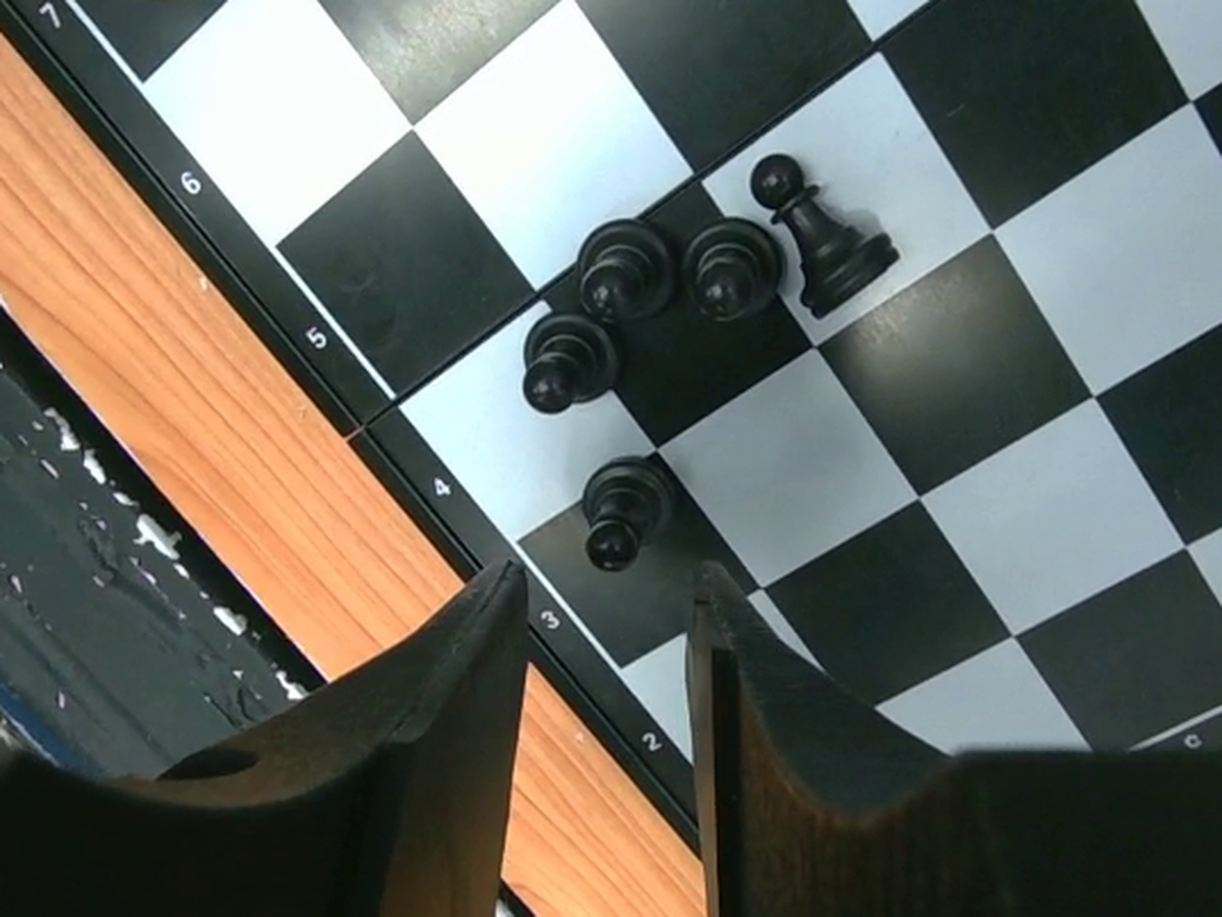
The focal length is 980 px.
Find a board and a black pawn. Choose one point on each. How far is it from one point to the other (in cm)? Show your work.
Board: at (1166, 476), depth ≈ 15.7 cm
Black pawn: at (843, 255), depth ≈ 14.4 cm
Gap across the image ≈ 6.4 cm
Depth gap = 15.7 - 14.4 = 1.3 cm
Distance = √(gap across the image² + depth gap²) = √(6.4² + 1.3²) = 6.5 cm
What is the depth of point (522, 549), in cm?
17.7
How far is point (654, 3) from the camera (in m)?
0.142
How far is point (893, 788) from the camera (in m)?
0.066
